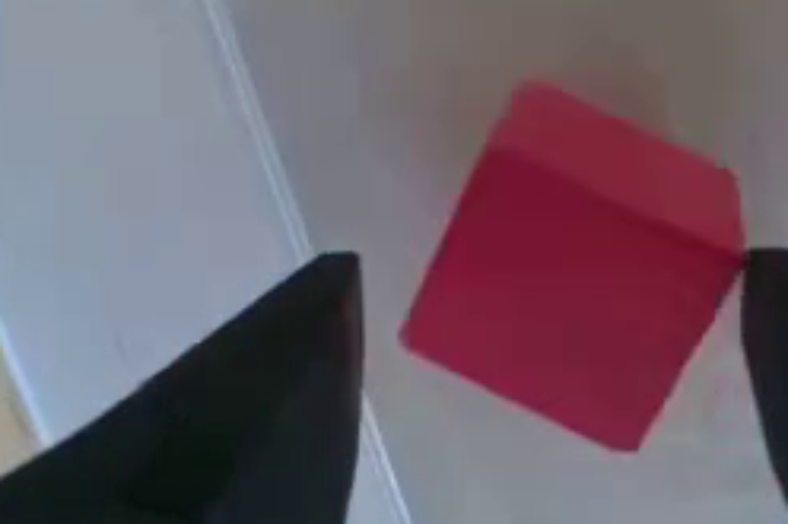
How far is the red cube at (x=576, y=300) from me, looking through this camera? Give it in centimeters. 11.1 cm
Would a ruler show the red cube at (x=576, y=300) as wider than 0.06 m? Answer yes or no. no
